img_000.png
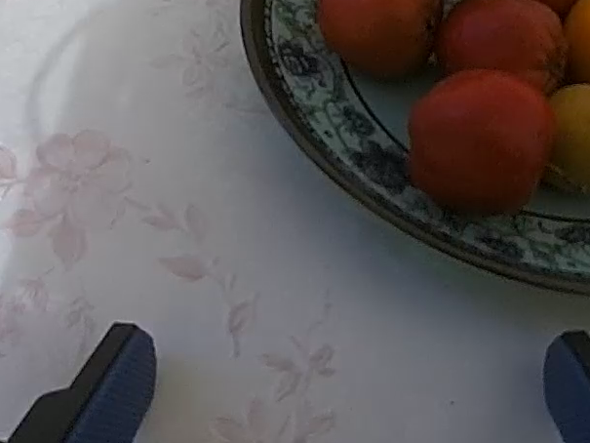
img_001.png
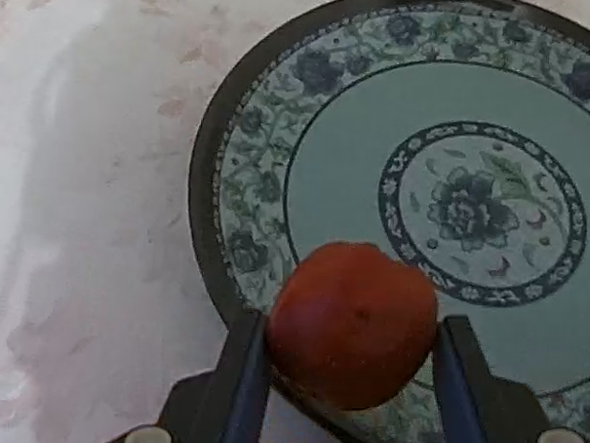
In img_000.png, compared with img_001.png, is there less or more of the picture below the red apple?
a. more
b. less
a.
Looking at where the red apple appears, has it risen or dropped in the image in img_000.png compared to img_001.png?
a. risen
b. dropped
a.
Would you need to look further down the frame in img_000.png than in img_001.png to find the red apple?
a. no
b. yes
a.
